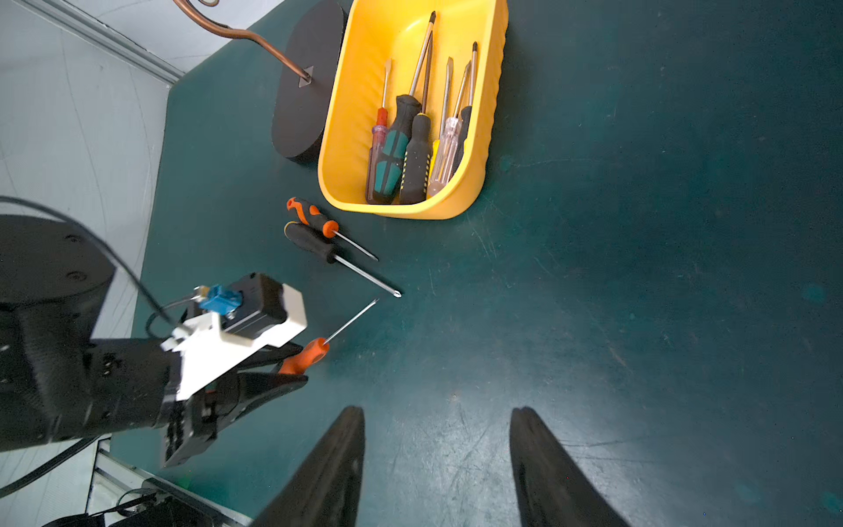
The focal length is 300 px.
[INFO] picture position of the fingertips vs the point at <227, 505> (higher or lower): higher
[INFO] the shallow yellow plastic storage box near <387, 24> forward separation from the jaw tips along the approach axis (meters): 0.355
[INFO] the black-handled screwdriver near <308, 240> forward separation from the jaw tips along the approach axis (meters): 0.260
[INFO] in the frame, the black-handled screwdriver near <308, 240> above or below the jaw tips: above
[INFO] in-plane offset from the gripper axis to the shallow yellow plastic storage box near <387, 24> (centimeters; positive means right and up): (-4.5, 16.2)
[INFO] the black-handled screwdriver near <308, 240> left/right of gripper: left
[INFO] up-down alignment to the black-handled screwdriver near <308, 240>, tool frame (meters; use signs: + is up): -0.050
